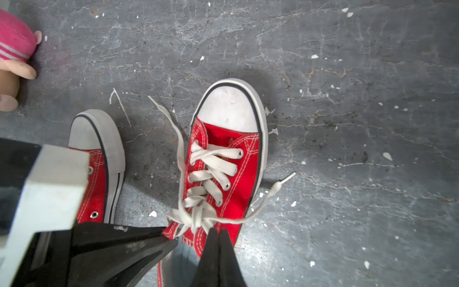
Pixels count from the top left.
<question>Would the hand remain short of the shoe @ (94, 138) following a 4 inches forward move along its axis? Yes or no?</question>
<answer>Yes</answer>
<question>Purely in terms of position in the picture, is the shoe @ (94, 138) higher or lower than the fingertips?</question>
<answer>Higher</answer>
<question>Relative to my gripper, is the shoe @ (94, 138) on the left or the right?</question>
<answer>Left</answer>
